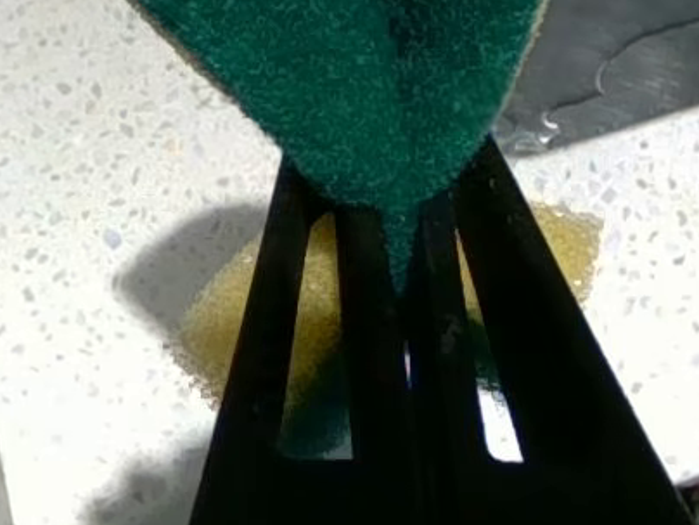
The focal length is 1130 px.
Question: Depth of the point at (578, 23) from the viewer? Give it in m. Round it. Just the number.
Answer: 0.60

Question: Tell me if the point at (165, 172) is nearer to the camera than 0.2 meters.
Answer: no

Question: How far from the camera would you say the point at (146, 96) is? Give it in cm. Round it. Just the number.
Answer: 35

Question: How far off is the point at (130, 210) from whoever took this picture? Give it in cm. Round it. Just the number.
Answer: 34

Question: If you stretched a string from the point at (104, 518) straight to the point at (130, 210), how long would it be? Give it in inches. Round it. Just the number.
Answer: 4

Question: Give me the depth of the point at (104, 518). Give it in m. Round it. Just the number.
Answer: 0.31

